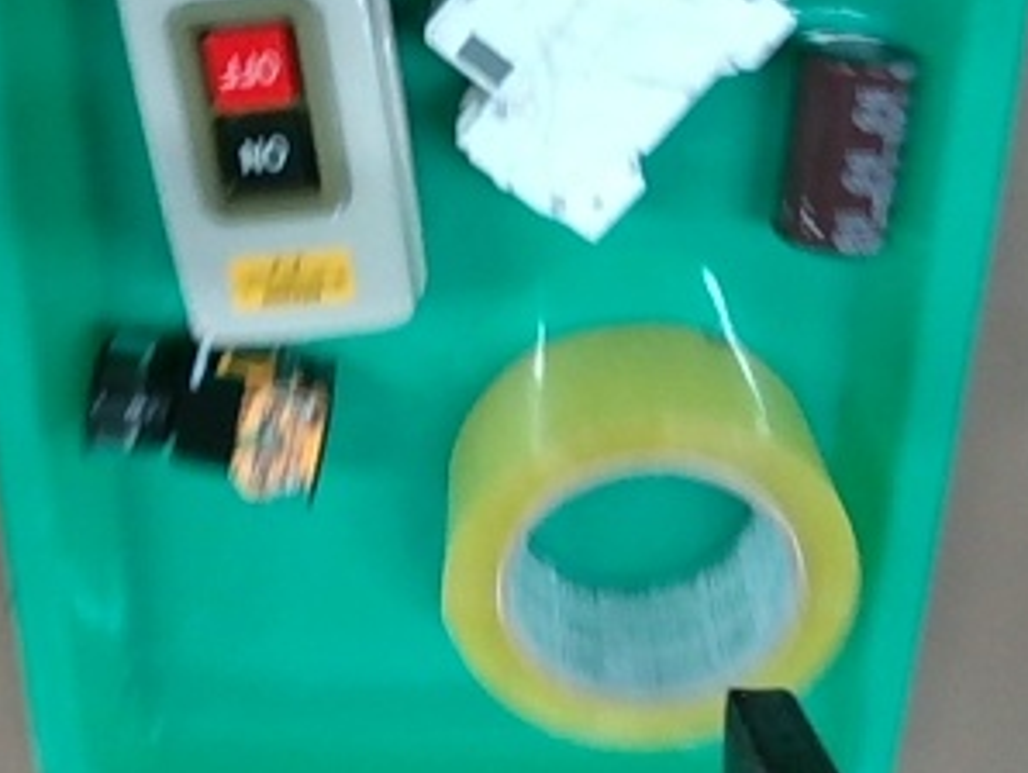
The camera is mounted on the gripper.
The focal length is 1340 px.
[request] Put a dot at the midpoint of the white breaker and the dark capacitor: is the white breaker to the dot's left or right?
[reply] Left
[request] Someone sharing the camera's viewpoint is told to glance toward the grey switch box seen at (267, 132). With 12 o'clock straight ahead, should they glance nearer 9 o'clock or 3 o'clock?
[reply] 9 o'clock
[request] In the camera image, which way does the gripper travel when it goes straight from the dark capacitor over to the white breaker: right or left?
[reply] Left
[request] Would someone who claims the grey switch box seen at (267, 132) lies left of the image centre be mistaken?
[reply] No
